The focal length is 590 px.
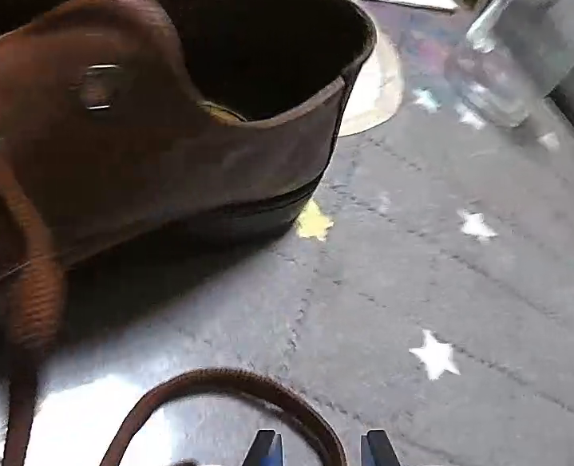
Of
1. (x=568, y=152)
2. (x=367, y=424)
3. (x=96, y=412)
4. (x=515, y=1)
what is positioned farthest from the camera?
(x=568, y=152)

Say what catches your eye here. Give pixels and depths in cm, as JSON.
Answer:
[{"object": "shoe", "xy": [5, 143], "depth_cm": 11.0}]

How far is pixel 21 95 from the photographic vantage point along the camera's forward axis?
0.108 metres

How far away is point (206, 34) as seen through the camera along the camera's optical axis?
0.678 feet

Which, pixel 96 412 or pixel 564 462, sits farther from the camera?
pixel 564 462

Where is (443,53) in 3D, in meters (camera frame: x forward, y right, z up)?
(0.439, 0.119, 0.142)

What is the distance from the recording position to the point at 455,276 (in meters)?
0.269

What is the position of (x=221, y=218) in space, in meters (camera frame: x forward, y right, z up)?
(0.197, -0.022, 0.005)

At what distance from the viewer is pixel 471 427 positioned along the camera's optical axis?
8.50 inches

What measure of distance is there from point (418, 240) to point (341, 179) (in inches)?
1.80

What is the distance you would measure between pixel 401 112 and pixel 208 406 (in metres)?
0.229

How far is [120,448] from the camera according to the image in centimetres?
15.5

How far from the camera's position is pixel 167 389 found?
0.172 m

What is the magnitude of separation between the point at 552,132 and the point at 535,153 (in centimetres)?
6.4

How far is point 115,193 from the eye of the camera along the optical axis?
0.133 metres

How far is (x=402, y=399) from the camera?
210 millimetres

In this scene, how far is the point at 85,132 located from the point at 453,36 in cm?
42.8

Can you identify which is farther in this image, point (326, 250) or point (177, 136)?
point (326, 250)
